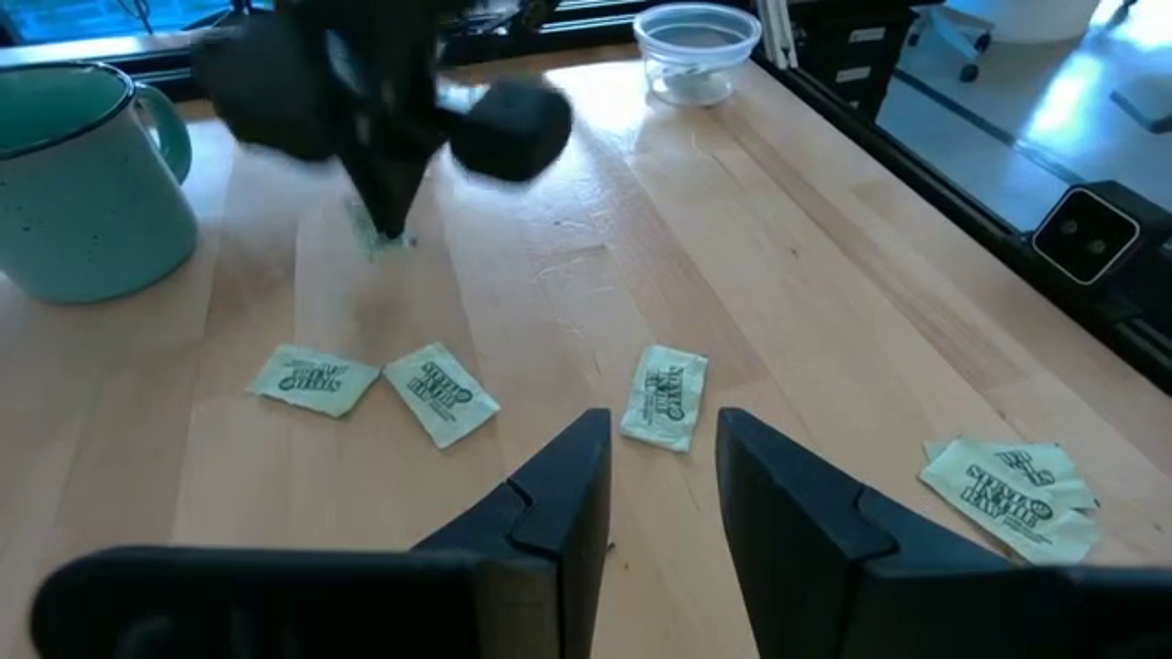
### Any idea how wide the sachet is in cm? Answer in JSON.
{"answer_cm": 3.5}

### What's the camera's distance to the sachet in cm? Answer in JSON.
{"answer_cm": 29.3}

